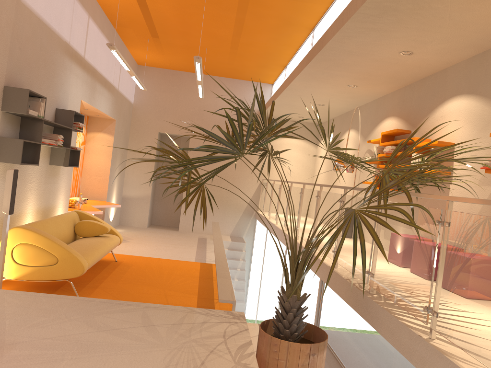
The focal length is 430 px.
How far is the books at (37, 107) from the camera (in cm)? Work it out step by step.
Opposite edges: (37, 97), (35, 116)
Actual size ≈ 21.6 cm
Size in the image = √((37 - 35)² + (116 - 97)²) = 19 px
Distance = focal length · actual size / size in the image = 430 · 21.6 / 19 = 488.8 cm
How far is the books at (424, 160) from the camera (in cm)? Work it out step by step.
Opposite edges: (417, 154), (435, 154)
Actual size ≈ 22.2 cm
Size in the image = 435 - 417 = 18 px
Distance = focal length · actual size / size in the image = 430 · 22.2 / 18 = 530.3 cm
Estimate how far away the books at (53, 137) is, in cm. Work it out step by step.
Opposite edges: (42, 135), (63, 138)
Actual size ≈ 27.3 cm
Size in the image = √((63 - 42)² + (138 - 135)²) = 21 px
Distance = focal length · actual size / size in the image = 430 · 27.3 / 21 = 559.0 cm
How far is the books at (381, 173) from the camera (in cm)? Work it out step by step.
Opposite edges: (374, 173), (388, 173)
Actual size ≈ 22.9 cm
Size in the image = 388 - 374 = 14 px
Distance = focal length · actual size / size in the image = 430 · 22.9 / 14 = 703.4 cm
